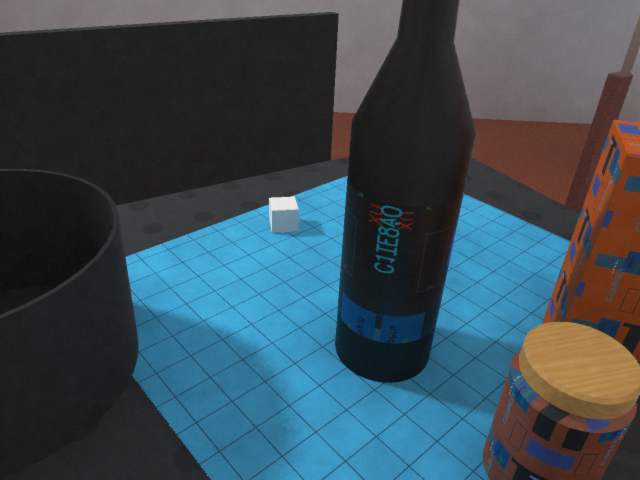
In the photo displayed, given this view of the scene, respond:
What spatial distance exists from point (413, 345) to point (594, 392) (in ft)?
0.451

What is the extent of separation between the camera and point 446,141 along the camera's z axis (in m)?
0.296

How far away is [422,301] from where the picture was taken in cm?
35.7

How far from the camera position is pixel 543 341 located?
0.288 meters

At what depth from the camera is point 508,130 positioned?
3449mm

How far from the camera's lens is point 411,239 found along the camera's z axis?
12.82 inches

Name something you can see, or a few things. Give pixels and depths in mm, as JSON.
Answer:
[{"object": "block", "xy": [283, 214], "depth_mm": 554}]

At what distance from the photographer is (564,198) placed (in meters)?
2.658

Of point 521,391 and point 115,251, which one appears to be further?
point 115,251

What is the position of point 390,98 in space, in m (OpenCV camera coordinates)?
(0.040, -0.079, 0.296)

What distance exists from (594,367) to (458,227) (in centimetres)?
32.8

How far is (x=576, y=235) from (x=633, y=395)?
0.542 feet

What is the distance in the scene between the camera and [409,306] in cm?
35.5

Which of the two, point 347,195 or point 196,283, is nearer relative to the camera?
point 347,195

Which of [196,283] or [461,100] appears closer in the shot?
[461,100]

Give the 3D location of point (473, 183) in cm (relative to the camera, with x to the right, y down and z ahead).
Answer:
(20.1, -7.4, 68.9)

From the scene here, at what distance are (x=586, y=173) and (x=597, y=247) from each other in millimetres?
1455

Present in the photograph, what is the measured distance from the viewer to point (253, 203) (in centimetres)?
62.1
